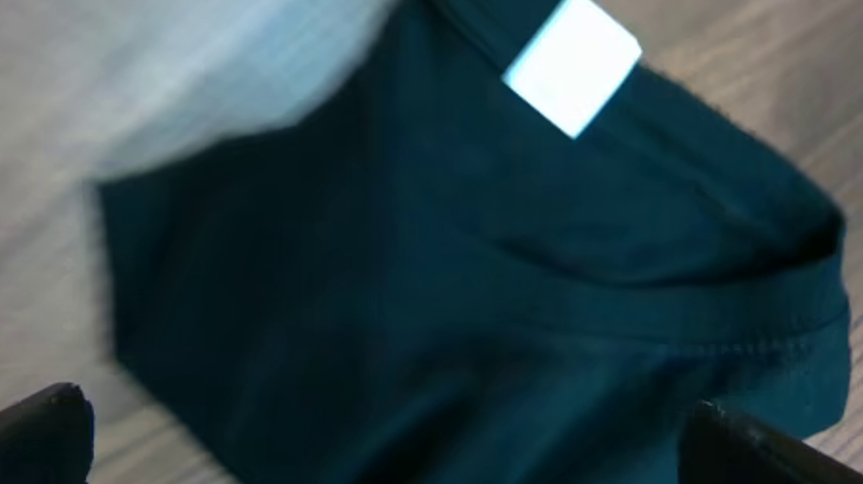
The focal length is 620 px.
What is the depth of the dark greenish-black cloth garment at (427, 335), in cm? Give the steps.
Real size ≈ 25.6 cm
Edge pixels: (241, 483), (711, 111)
Size in the image = √((711 − 241)² + (483 − 111)²) = 599 px
Distance from the camera = focal length × real size ÷ size in the image = 620 × 25.6 ÷ 599 = 26.5 cm
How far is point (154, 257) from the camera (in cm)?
24.5
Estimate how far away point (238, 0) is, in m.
0.244
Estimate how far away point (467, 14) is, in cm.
25.5
